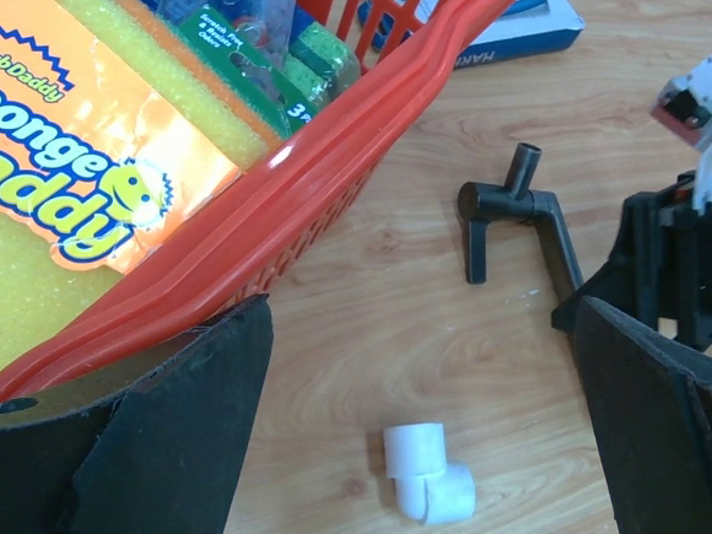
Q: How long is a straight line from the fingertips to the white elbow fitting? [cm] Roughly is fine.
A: About 20 cm
